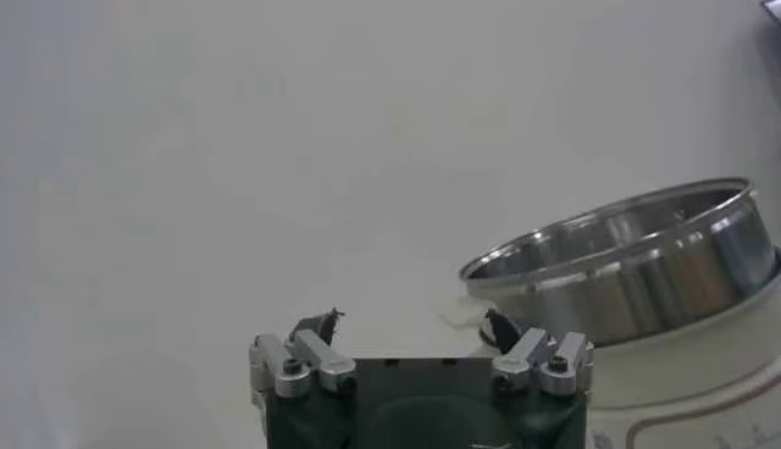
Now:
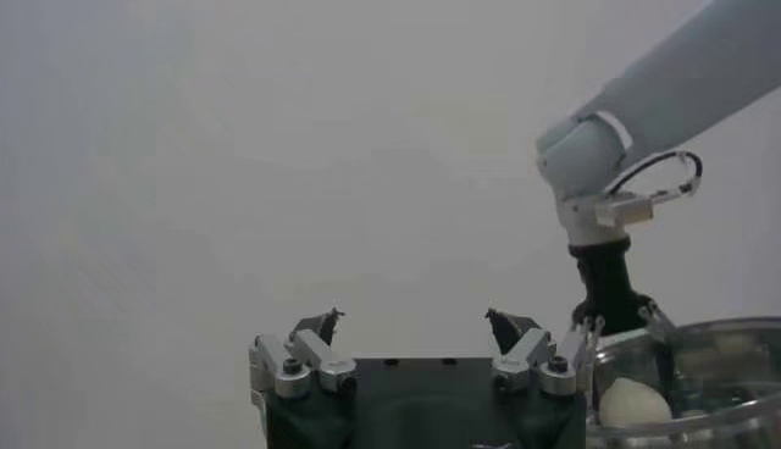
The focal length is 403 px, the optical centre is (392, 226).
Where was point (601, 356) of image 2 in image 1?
[535, 237]
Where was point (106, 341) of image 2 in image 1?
[24, 246]
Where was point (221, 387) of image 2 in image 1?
[160, 289]
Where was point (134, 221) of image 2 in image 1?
[40, 113]
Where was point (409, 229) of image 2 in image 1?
[352, 125]
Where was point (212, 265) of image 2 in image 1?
[139, 163]
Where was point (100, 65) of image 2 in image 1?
out of view
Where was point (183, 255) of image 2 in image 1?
[104, 153]
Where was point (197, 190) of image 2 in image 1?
[112, 79]
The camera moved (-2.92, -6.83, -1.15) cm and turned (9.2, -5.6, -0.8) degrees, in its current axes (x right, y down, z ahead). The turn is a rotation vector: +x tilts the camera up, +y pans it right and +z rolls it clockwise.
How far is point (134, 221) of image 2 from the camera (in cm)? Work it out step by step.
Match in image 1: (40, 113)
Lens distortion: small
Without the rotation = (40, 113) rotated by (-9.2, 5.6, 0.8) degrees = (114, 182)
Disparity in y = 182 - 221 = -39 px
Pixels from centre = 182 - 226 = -44 px
Depth = (focal length × move down - pixels from centre × move ahead) / disparity = (403 × (-6.83) - (-44) × (-1.15)) / (-39) = (-2752.49 - 50.6) / (-39) = -2803.09 / (-39) = 71.9 cm
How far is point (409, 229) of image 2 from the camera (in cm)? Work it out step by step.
Match in image 1: (352, 125)
Lens distortion: small
Without the rotation = (352, 125) rotated by (-9.2, 5.6, 0.8) degrees = (393, 192)
Disparity in y = 192 - 229 = -37 px
Pixels from centre = 192 - 226 = -34 px
Depth = (focal length × move down - pixels from centre × move ahead) / disparity = (403 × (-6.83) - (-34) × (-1.15)) / (-37) = (-2752.49 - 39.1) / (-37) = -2791.59 / (-37) = 75.4 cm
